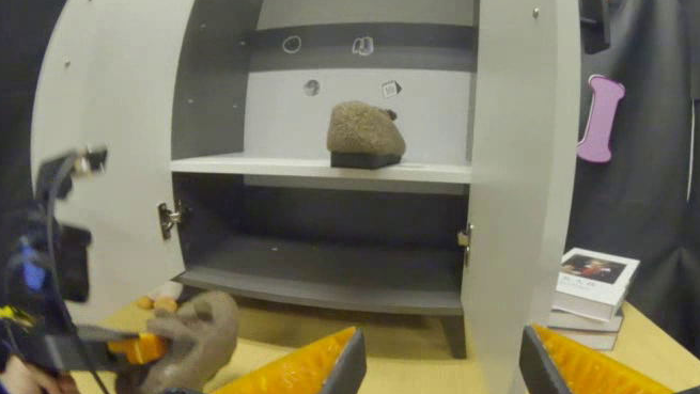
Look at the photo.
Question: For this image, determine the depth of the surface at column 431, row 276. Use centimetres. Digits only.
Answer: 50.0

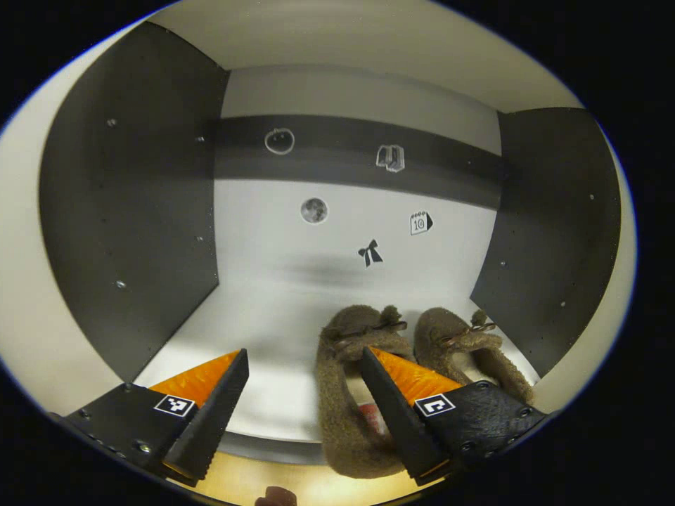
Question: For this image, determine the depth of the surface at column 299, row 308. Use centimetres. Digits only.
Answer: 34.5

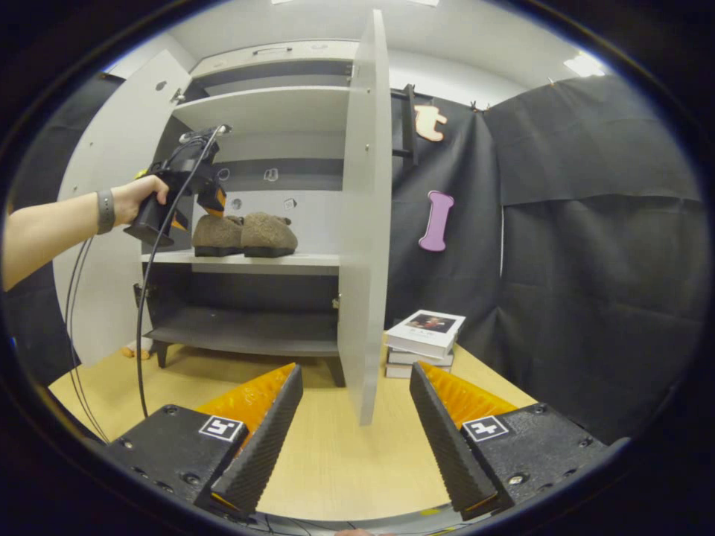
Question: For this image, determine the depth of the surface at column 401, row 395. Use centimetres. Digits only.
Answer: 43.4

